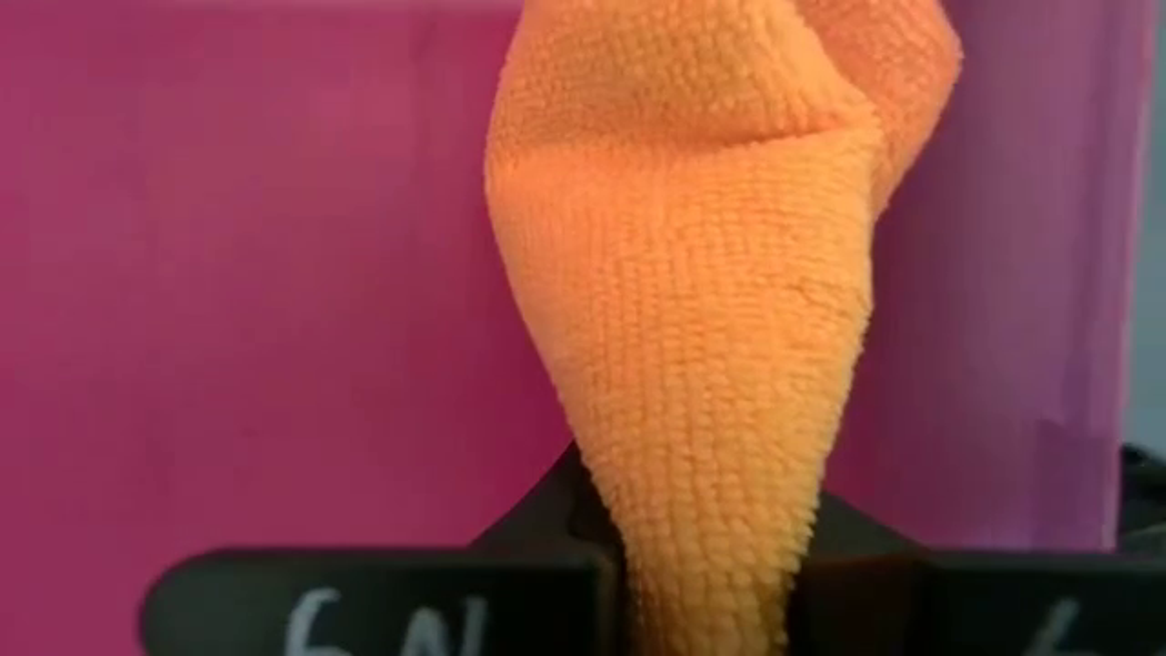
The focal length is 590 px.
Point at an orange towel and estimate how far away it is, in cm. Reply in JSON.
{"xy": [715, 124], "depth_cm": 8.0}
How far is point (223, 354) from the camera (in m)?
0.11
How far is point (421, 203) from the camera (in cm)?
11.6
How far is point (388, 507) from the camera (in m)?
0.12
